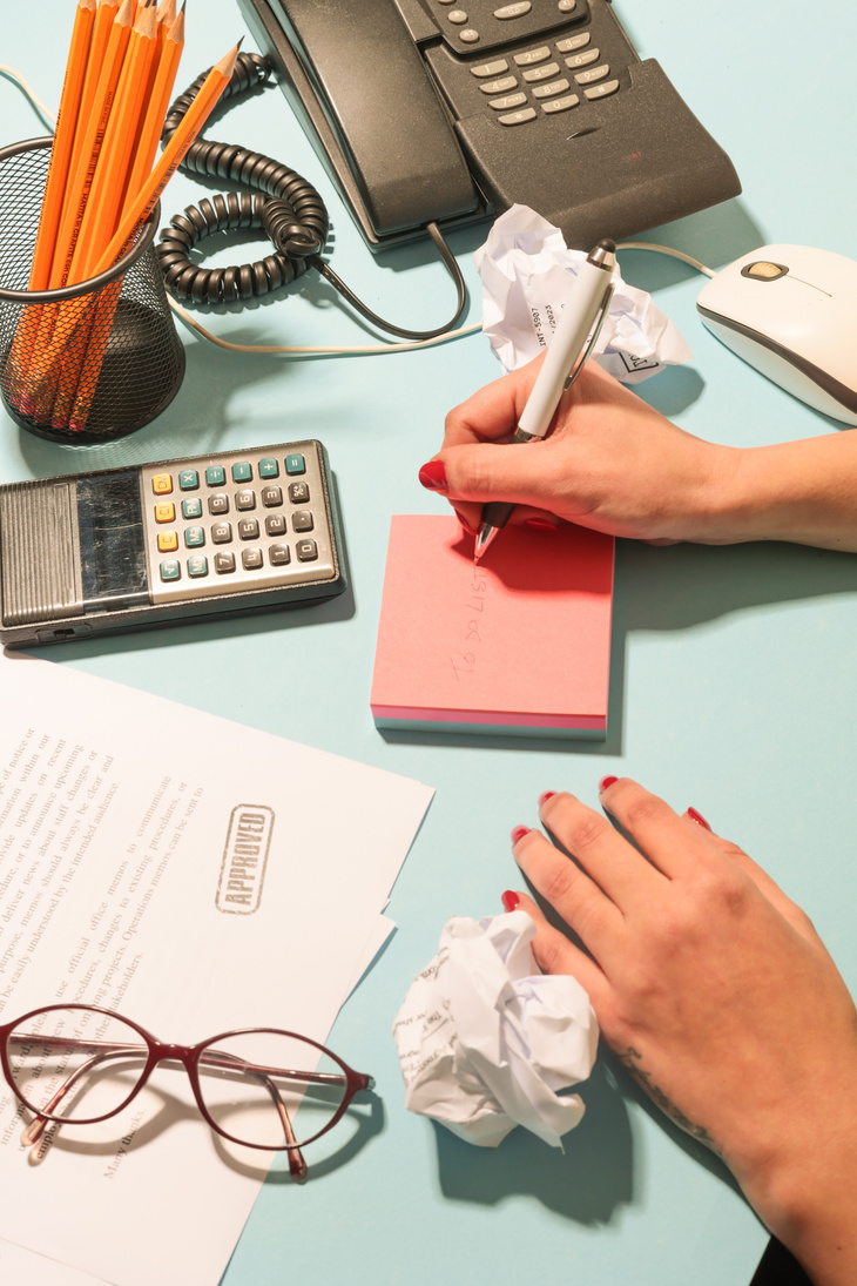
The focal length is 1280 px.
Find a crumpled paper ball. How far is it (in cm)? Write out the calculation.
Location: (493, 1034)
Edge pixels: (467, 918), (514, 1126)
Apparent size = √((514 - 467)² + (1126 - 918)²) = 213 px
True size ≈ 6.6 cm
Depth = focal length · true size / apparent size = 1280 · 6.6 / 213 = 39.7 cm
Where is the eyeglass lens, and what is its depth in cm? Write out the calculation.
Location: (270, 1088)
Edge pixels: (200, 1075), (341, 1101)
Apparent size = √((341 - 200)² + (1101 - 1075)²) = 143 px
True size ≈ 4.7 cm
Depth = focal length · true size / apparent size = 1280 · 4.7 / 143 = 42.1 cm
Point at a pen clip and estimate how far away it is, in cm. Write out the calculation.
Location: (591, 337)
Edge pixels: (562, 390), (612, 282)
Apparent size = √((612 - 562)² + (390 - 282)²) = 119 px
True size ≈ 4.2 cm
Depth = focal length · true size / apparent size = 1280 · 4.2 / 119 = 45.2 cm
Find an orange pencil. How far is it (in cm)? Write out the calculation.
Location: (143, 214)
Edge pixels: (69, 422), (240, 44)
Apparent size = √((240 - 69)² + (422 - 44)²) = 415 px
True size ≈ 14.1 cm
Depth = focal length · true size / apparent size = 1280 · 14.1 / 415 = 43.5 cm
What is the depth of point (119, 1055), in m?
0.42
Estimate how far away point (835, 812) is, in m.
0.45
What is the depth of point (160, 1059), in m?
0.42
